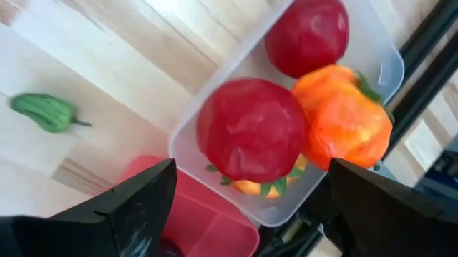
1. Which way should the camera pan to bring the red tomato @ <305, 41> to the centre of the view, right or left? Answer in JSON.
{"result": "right"}
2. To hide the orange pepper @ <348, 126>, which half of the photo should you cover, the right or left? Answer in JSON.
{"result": "right"}
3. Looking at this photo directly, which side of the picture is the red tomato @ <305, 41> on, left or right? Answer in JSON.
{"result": "right"}
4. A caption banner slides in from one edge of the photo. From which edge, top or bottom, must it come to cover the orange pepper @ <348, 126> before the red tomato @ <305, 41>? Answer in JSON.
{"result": "bottom"}
